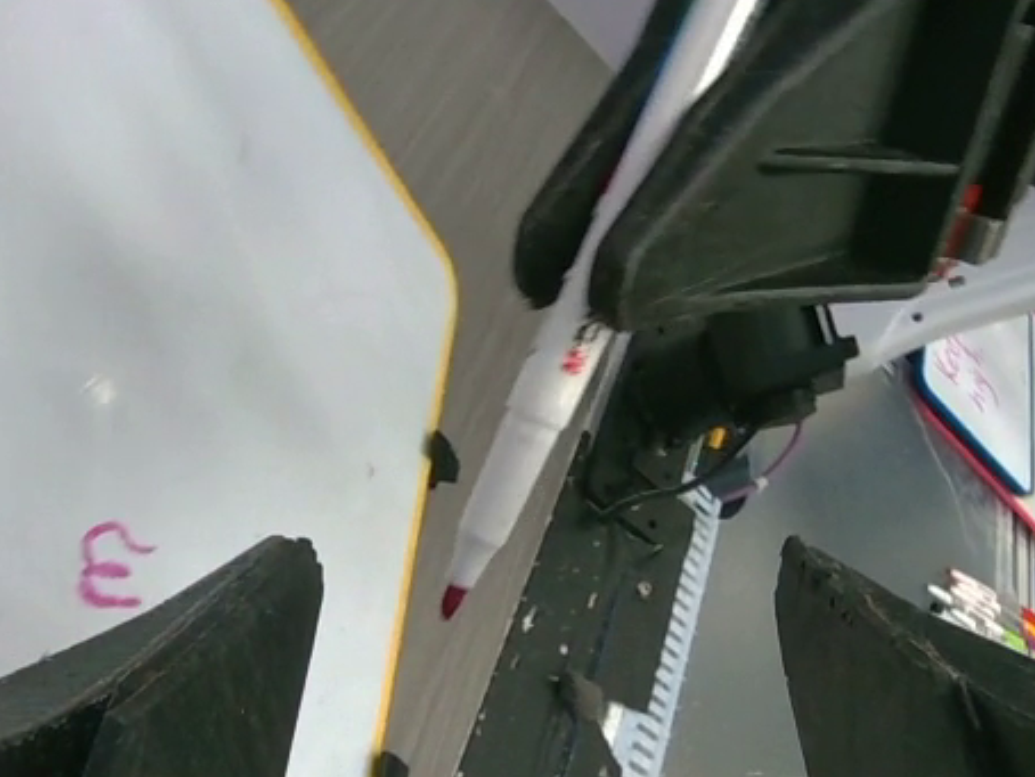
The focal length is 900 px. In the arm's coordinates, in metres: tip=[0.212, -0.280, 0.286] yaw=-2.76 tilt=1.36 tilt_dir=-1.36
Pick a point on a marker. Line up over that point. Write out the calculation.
Marker: pixel (520, 443)
Going straight down, the gripper lands at: (110, 721)
Offset right in the picture ≈ -0.012 m (measured parallel to the ground, though from here the point appears right of the landing spot)
Offset up in the picture ≈ 0.012 m
Picture right, in the arm's axes = (cos(yaw), sin(yaw)) = (cos(-2.76), sin(-2.76)) = (-0.928, -0.372)
Picture up, in the arm's axes = (-sin(yaw), cos(yaw)) = (0.372, -0.928)
Move = offset right × picture right + offset up × picture up = -0.012 × (-0.928, -0.372) + 0.012 × (0.372, -0.928) = (0.016, -0.007) m
New position = tip + move = (0.212, -0.280) + (0.016, -0.007) = (0.228, -0.287) m
Distance to move = √(0.016² + (-0.007)²) = 0.017 m
Lined up before moving (within 0.02 m)? 0.017 < 0.02, so yes
